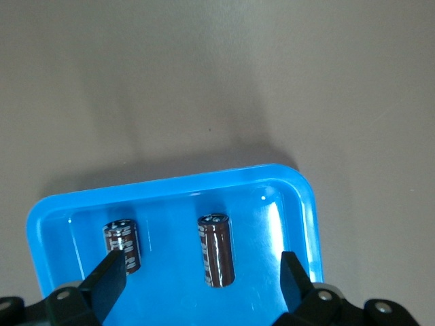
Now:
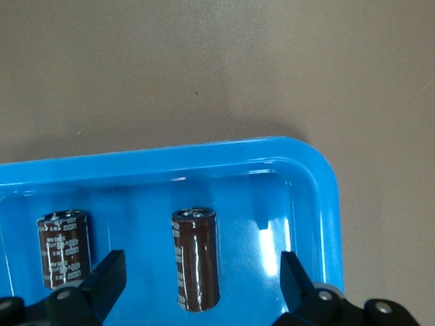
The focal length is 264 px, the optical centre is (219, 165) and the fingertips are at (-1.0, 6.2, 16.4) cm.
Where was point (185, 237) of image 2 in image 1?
[208, 236]
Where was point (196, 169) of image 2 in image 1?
[213, 189]
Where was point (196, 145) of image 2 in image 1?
[212, 173]
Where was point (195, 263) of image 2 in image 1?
[216, 254]
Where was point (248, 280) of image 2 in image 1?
[255, 264]
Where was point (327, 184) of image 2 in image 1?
[307, 196]
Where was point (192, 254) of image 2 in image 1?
[214, 248]
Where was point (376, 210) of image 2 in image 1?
[347, 208]
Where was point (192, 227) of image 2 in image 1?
[213, 229]
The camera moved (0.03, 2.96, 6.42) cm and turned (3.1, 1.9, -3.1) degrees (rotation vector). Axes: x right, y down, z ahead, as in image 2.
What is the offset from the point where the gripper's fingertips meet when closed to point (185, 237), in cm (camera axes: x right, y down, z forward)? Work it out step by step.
In image 1: (208, 236)
Lens distortion: small
Without the rotation = (208, 236) rotated by (-3.1, -1.9, 3.1) degrees = (195, 251)
Shift in y = 251 − 237 = 14 px
Pixels from centre = 251 − 165 = 86 px
Depth = (focal length × move down − pixels from centre × move ahead) / shift = (264 × 2.96 − 86 × 6.42) / 14 = (781.44 − 552.12) / 14 = 229.32 / 14 = 16.4 cm
Right of the camera = (x − centre x) × depth / focal length = (185 − 219) × 16.4 / 264 = -2.1 cm
Down from the camera = (y − centre y) × depth / focal length = (237 − 165) × 16.4 / 264 = 4.5 cm
Offset = (right, down, depth) − fingertips = (-2.1, 4.5, 16.4) − (-1.0, 6.2, 16.4) = (-1.1, -1.7, 0.0) cm
Would closing now pinch that exact spot? maybe
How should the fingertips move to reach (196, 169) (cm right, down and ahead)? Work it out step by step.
In image 1: (213, 189)
Lens distortion: small
Without the rotation = (213, 189) rotated by (-3.1, -1.9, 3.1) degrees = (202, 203)
Shift in y = 203 − 169 = 34 px
Pixels from centre = 203 − 165 = 38 px
Depth = (focal length × move down − pixels from centre × move ahead) / shift = (264 × 2.96 − 38 × 6.42) / 34 = (781.44 − 243.96) / 34 = 537.48 / 34 = 15.8 cm
Right of the camera = (x − centre x) × depth / focal length = (196 − 219) × 15.8 / 264 = -1.4 cm
Down from the camera = (y − centre y) × depth / focal length = (169 − 165) × 15.8 / 264 = 0.2 cm
Offset = (right, down, depth) − fingertips = (-1.4, 0.2, 15.8) − (-1.0, 6.2, 16.4) = (-0.4, -6.0, -0.6) cm
Would closing now pinch that exact spot? no
